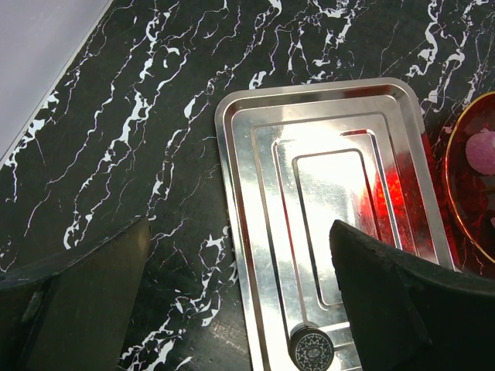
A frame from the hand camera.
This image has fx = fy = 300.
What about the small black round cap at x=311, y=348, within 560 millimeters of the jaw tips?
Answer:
Yes.
